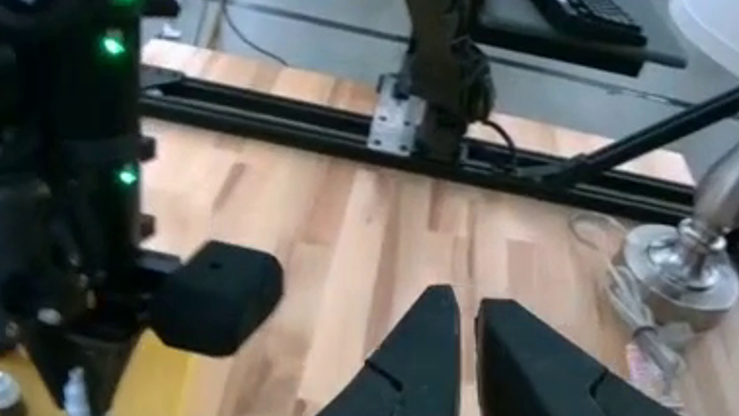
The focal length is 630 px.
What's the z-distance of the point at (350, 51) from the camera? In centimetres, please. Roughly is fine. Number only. 272
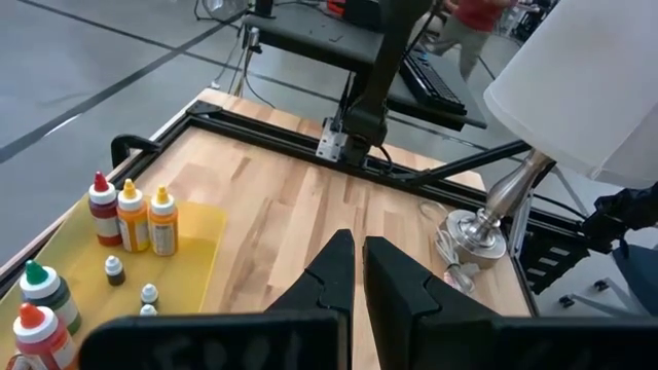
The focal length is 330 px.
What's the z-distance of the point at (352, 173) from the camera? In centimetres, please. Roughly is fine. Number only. 74
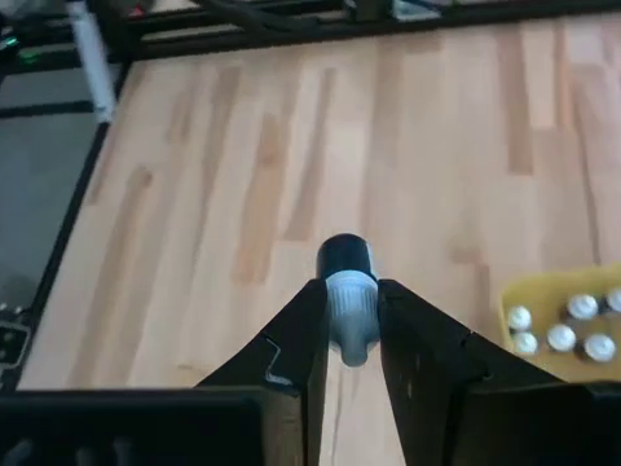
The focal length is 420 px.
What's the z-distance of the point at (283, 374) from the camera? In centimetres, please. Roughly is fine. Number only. 6
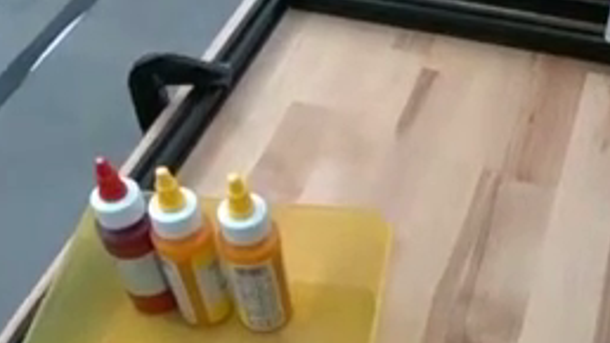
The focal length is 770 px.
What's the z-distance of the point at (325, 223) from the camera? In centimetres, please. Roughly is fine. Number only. 53
